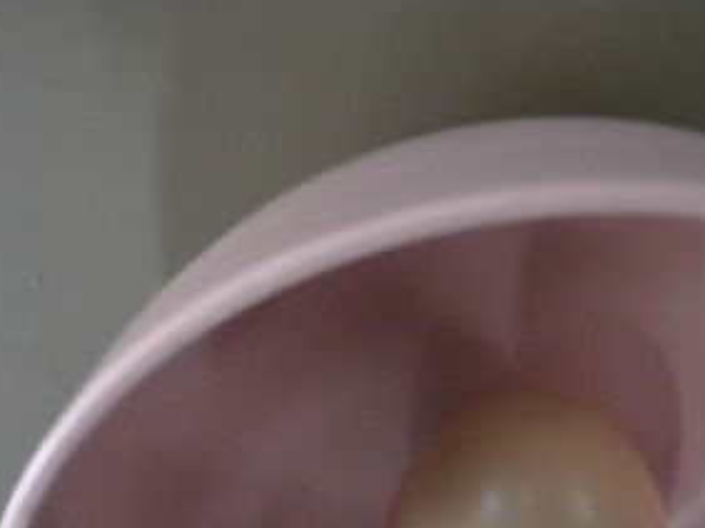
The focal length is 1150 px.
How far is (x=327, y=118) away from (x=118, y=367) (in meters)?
0.057

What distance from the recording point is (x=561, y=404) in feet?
0.549

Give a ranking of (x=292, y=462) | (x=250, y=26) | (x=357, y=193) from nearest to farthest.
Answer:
(x=357, y=193) < (x=250, y=26) < (x=292, y=462)

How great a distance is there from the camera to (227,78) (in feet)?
0.511

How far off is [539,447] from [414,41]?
0.059 meters

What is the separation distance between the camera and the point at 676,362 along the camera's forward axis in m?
0.175

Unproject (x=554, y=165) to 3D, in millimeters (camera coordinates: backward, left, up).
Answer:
(-112, -20, 10)

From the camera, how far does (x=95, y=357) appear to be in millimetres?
182

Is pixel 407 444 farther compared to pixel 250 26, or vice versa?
pixel 407 444

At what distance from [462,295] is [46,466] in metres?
0.068

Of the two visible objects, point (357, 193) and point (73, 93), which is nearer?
point (357, 193)

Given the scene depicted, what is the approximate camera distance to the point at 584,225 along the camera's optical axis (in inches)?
6.24

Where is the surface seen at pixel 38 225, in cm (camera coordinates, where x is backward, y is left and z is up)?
(-16.9, 4.5, 0.6)

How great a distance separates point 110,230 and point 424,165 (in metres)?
0.060

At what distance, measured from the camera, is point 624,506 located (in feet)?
0.538

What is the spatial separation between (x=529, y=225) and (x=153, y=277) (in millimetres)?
56

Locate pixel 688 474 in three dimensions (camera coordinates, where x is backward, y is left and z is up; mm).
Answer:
(-186, -54, -34)

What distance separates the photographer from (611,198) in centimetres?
10.2

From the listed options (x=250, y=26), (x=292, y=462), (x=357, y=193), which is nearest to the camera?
(x=357, y=193)

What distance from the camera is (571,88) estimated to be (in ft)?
0.512

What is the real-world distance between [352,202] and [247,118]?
45 mm

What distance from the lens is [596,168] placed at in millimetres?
109

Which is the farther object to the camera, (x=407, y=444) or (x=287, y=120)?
(x=407, y=444)
